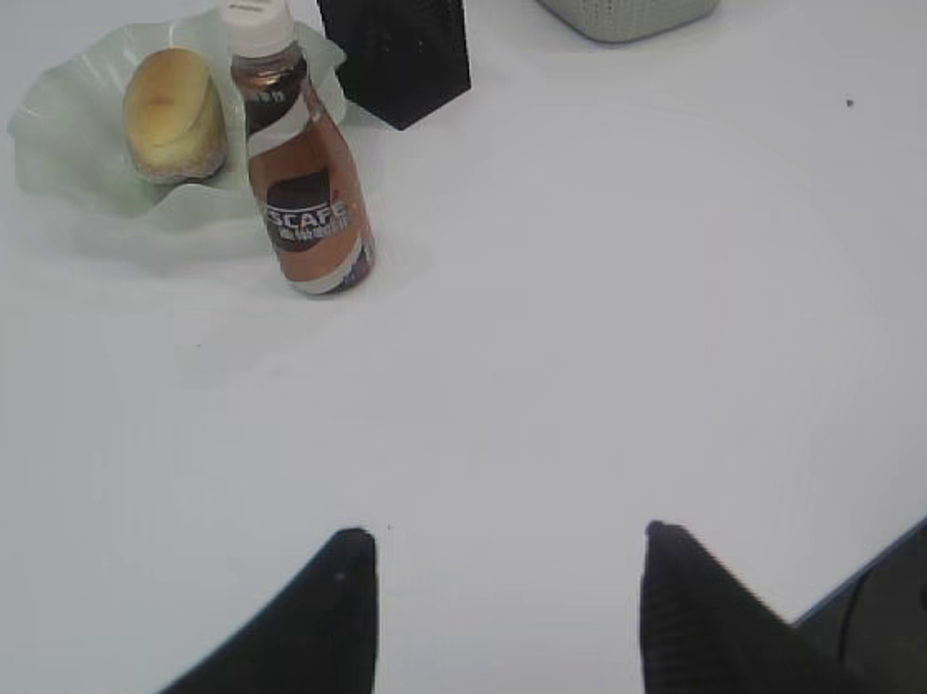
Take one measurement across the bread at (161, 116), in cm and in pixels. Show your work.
Actual size ≈ 6.3 cm
Endpoints: (124, 123), (220, 107)
Size in the image = √((220 − 124)² + (123 − 107)²) = 97 px
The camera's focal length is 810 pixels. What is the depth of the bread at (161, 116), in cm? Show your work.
Depth = focal length × actual size / size in the image = 810 × 6.3 / 97 = 52.6 cm
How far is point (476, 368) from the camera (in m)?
0.45
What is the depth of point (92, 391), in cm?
45.5
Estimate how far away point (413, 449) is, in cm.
41.7
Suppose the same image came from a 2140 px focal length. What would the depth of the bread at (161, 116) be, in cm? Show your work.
Depth = focal length × actual size / size in the image = 2140 × 6.3 / 97 = 139.0 cm
